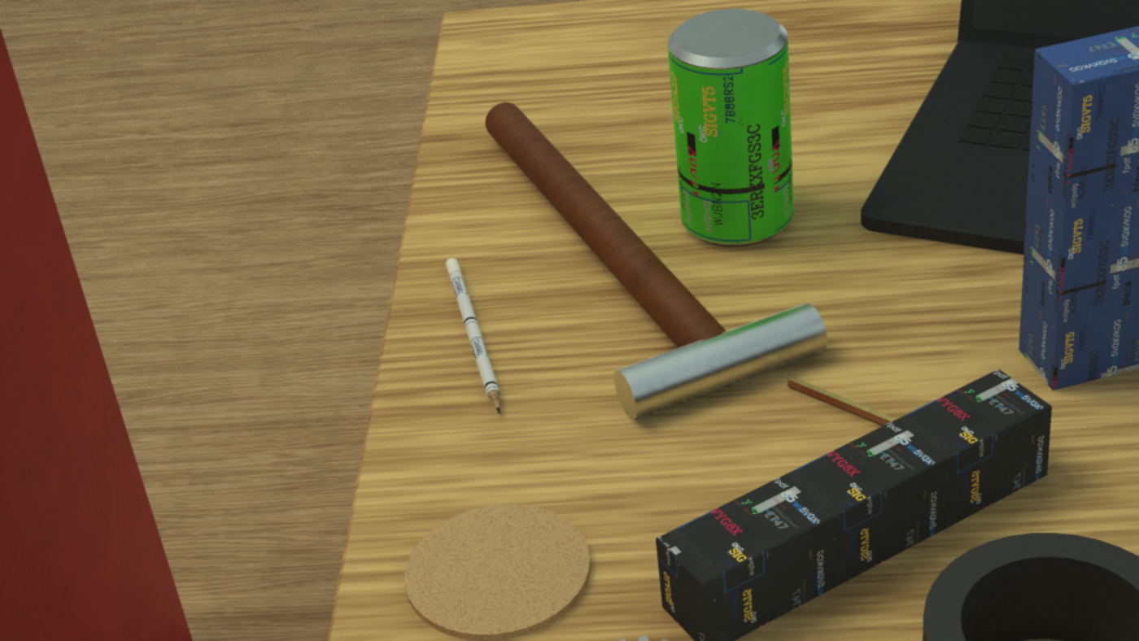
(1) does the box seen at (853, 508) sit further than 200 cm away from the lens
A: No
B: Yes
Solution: A
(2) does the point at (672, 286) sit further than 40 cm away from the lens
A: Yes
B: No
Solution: A
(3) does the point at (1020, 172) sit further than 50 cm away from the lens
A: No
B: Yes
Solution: B
